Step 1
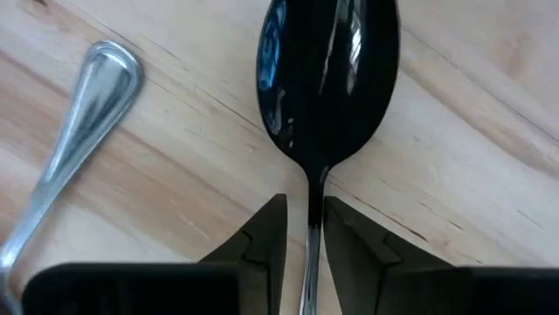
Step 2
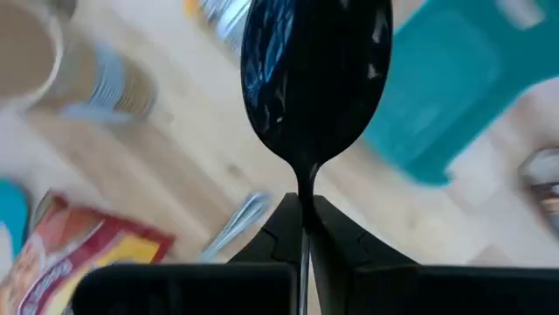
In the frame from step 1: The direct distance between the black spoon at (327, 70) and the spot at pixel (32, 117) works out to 4.5 inches.
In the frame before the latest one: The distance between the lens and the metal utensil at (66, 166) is 4.4 inches.
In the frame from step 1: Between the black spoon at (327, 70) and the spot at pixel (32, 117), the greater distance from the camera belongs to the spot at pixel (32, 117).
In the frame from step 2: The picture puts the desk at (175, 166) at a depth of 10.0 inches.
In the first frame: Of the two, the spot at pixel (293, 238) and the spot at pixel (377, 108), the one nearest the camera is the spot at pixel (377, 108).
